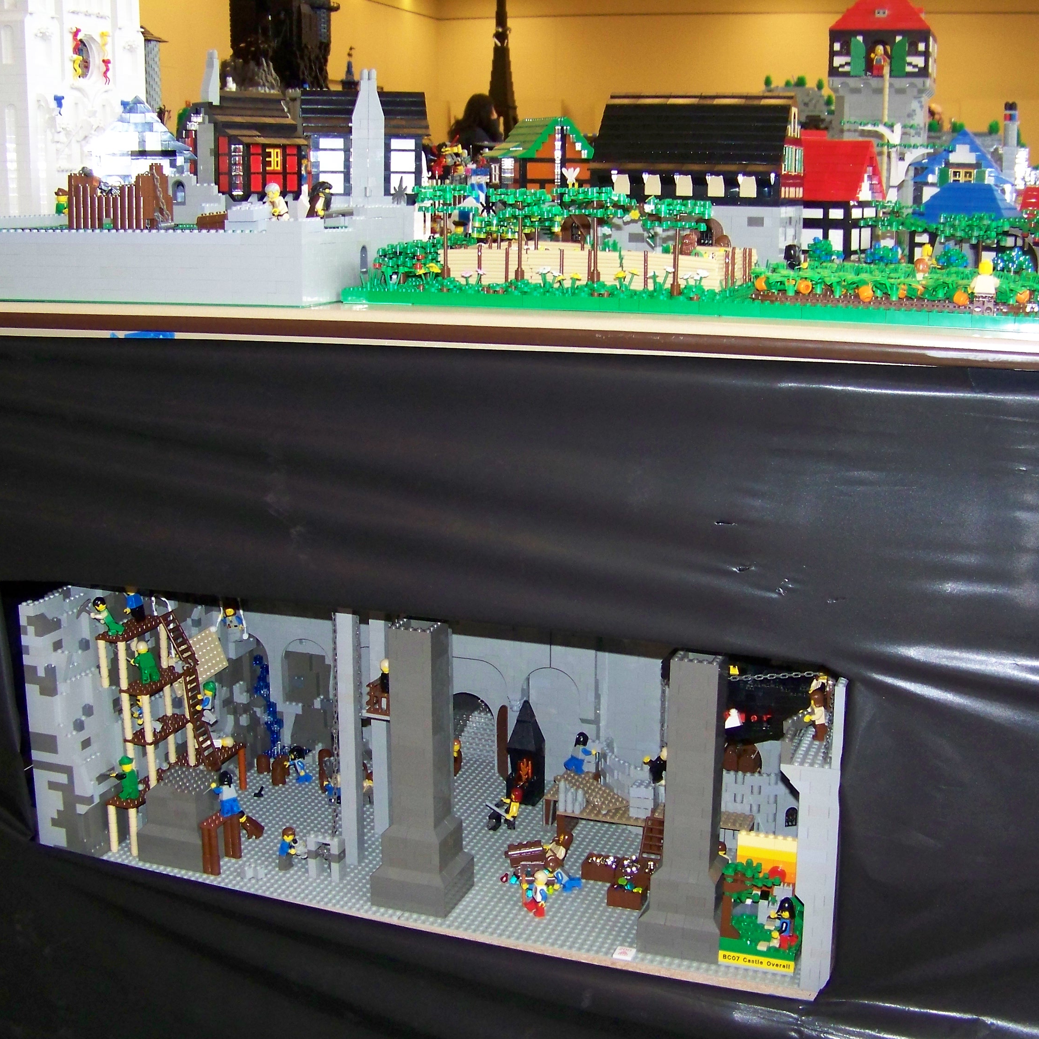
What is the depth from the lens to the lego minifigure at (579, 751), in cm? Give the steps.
Opposite edges: (579, 731), (579, 774)
Physical size parallel to the image plane ~ 4.5 cm
Size in pixels = 774 - 731 = 43 px
Focal length ~ 1480 px
Depth = focal length * physical size / size in pixels = 1480 * 4.5 / 43 = 154.9 cm
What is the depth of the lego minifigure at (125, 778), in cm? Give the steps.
Opposite edges: (123, 754), (130, 800)
Physical size parallel to the image plane ~ 4.5 cm
Size in pixels = sqrt((130 - 123)**2 + (800 - 754)**2) = 47 px
Depth = focal length * physical size / size in pixels = 1480 * 4.5 / 47 = 141.7 cm
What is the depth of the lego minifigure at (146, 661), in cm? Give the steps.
Opposite edges: (142, 644), (154, 682)
Physical size parallel to the image plane ~ 3.9 cm
Size in pixels = sqrt((154 - 142)**2 + (682 - 644)**2) = 40 px
Depth = focal length * physical size / size in pixels = 1480 * 3.9 / 40 = 144.3 cm
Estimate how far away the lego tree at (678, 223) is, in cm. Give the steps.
Opposite edges: (709, 201), (672, 295)
Physical size parallel to the image plane ~ 7.8 cm
Size in pixels = sqrt((709 - 672)**2 + (295 - 201)**2) = 101 px
Depth = focal length * physical size / size in pixels = 1480 * 7.8 / 101 = 114.3 cm
